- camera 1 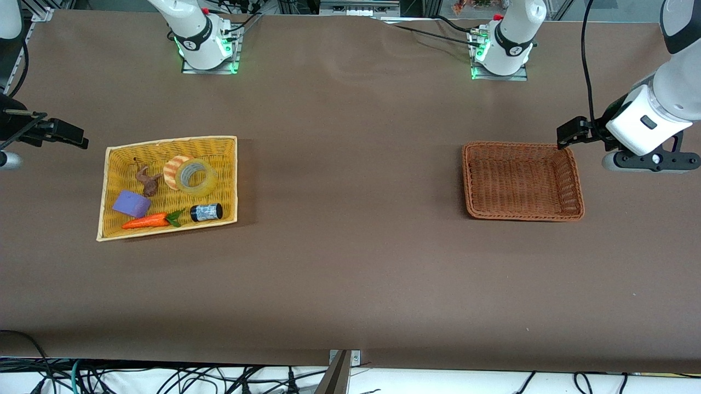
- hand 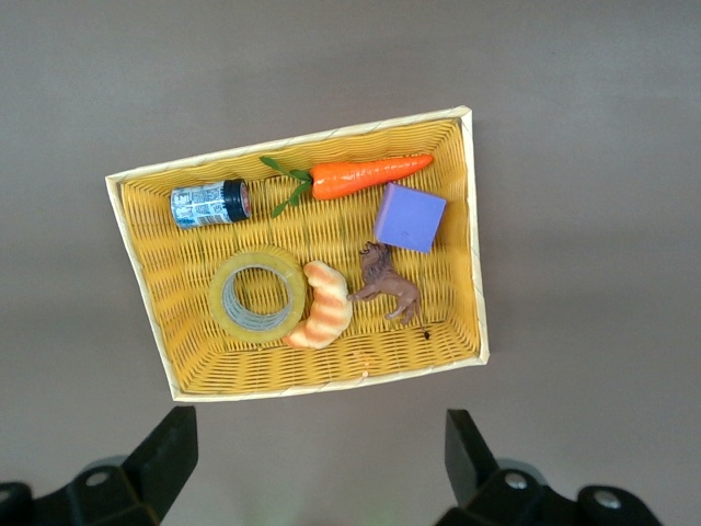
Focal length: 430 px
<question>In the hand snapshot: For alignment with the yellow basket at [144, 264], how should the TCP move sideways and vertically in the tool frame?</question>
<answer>225 mm left, 23 mm up</answer>
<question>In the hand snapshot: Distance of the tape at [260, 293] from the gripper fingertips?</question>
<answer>398 mm</answer>
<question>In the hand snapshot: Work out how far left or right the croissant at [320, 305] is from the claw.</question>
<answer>25 mm left</answer>
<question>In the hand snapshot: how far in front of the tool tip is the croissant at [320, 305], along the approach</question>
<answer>347 mm</answer>
